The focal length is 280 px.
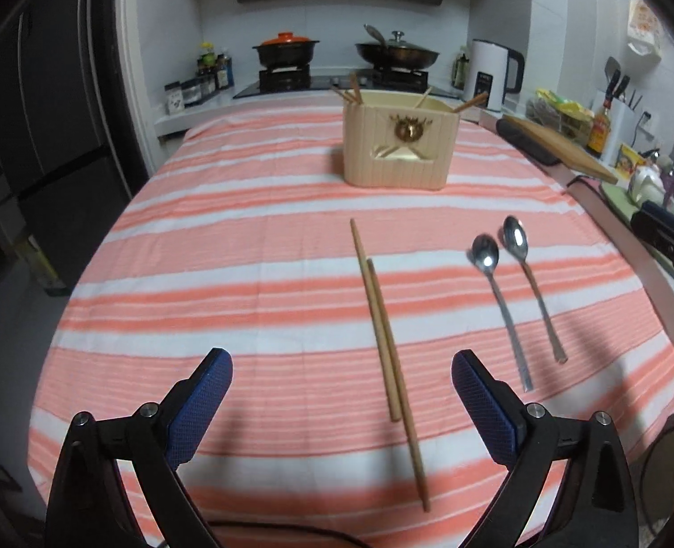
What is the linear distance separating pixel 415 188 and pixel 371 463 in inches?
14.14

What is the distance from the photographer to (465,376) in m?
0.095

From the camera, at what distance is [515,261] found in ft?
0.941

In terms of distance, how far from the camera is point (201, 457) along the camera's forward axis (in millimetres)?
148

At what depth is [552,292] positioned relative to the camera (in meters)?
0.250

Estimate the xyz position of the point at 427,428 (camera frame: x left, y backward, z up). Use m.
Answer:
(-0.064, -0.167, -0.110)

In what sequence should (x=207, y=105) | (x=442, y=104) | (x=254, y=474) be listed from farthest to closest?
(x=207, y=105) → (x=442, y=104) → (x=254, y=474)

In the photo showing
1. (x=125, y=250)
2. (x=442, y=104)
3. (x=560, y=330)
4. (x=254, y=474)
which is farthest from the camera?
(x=442, y=104)

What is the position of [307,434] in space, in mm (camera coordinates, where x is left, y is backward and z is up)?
(21, -168, -111)

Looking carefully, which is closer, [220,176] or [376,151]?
[376,151]

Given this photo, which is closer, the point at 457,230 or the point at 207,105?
the point at 457,230

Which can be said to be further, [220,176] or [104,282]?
[220,176]

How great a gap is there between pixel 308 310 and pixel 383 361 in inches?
3.14

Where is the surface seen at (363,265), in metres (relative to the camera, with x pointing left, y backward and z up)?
(-0.026, -0.276, 0.009)

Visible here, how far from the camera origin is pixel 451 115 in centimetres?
30.2

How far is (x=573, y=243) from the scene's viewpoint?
311 millimetres

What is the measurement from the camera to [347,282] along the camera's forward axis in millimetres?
265

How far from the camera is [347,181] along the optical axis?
395 millimetres

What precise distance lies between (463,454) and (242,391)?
17.1 cm

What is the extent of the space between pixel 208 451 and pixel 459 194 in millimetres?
438

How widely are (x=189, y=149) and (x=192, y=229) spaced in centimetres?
36.8

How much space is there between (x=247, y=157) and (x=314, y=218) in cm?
25.1

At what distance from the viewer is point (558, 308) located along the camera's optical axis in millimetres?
235
